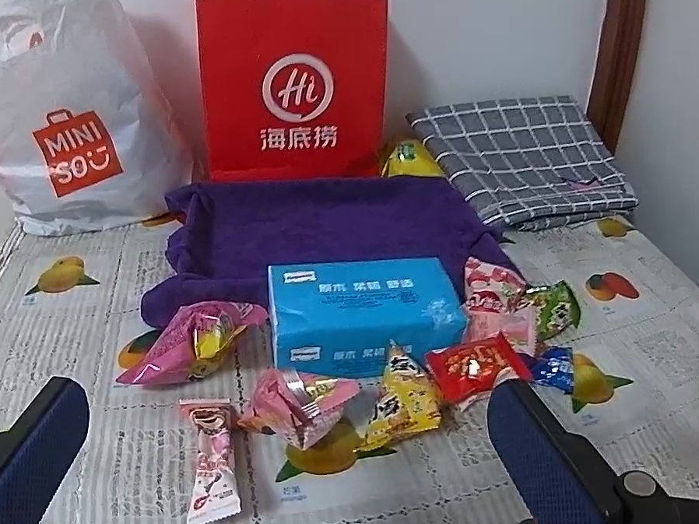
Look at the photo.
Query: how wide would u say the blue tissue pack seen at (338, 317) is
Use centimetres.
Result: Looks like 9.9 cm.
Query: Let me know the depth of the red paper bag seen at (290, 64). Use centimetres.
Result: Depth: 53.3 cm.
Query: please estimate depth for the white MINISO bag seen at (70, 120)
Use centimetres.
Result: Roughly 48.8 cm.
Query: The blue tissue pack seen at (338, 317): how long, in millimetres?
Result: 153 mm end to end.
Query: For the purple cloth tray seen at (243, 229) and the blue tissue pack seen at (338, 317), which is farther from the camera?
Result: The farther one is the purple cloth tray.
